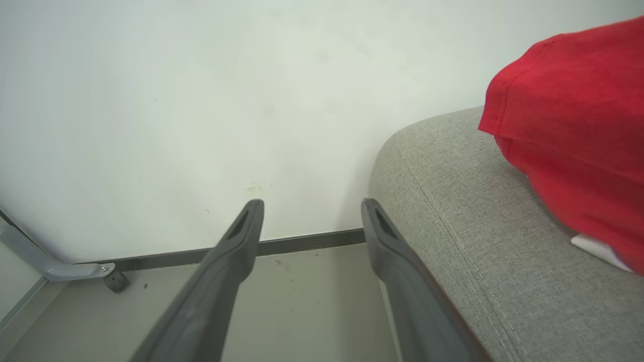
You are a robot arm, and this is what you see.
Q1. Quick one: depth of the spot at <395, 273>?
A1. Around 7.8 centimetres

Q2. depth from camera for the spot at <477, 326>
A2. Around 15.3 centimetres

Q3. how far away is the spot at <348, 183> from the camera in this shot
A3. Around 51.4 centimetres

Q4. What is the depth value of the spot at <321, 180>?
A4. Around 51.0 centimetres

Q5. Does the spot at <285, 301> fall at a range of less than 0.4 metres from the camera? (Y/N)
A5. N

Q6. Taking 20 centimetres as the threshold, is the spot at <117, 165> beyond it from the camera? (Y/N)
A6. Y

